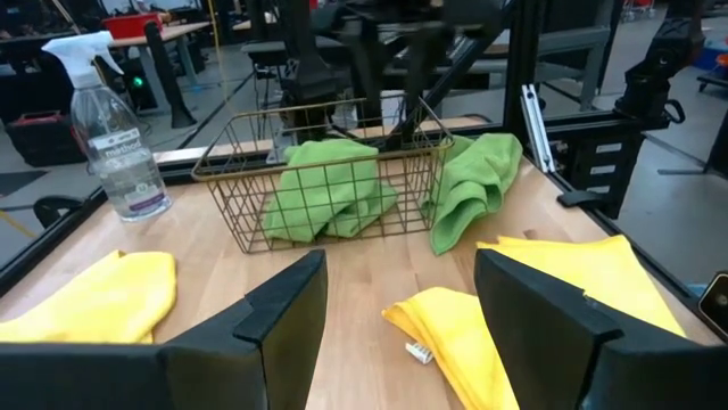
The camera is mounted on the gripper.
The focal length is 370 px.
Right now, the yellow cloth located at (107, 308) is 38 cm from the gripper tips.
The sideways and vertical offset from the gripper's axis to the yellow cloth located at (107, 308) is 27 cm to the left and 16 cm down.
